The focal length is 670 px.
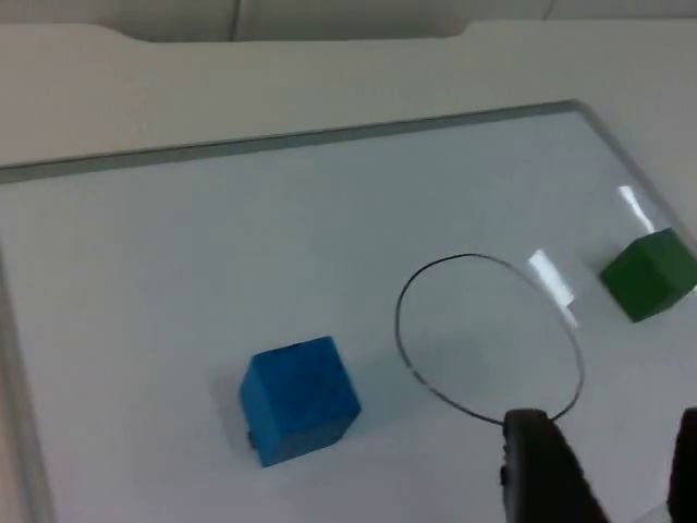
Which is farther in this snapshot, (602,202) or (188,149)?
(602,202)

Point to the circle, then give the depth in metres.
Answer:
(488, 336), 0.493 metres

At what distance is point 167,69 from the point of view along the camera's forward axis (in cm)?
56.5

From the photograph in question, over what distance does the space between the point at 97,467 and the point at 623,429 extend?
0.351 m

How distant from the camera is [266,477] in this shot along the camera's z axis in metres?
0.383

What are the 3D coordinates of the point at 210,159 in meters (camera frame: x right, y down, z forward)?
(-0.110, -0.088, 0.517)

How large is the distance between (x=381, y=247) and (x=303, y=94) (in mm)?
176

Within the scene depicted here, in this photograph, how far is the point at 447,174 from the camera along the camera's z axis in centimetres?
58.7

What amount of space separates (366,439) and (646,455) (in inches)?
8.19

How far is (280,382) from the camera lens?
0.361m

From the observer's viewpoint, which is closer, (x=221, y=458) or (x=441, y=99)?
(x=221, y=458)

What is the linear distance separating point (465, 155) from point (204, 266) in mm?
276

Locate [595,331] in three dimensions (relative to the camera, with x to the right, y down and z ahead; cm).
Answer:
(19.1, 4.6, 52.9)

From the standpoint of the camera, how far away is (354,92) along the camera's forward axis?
0.622 metres

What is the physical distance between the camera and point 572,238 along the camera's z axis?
1.927ft

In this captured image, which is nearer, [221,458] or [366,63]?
[221,458]

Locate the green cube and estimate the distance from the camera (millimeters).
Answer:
(649,274), 526 millimeters

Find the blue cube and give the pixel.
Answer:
(300,398)

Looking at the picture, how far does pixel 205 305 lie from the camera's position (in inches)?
17.26

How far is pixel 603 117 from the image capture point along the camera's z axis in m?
0.724
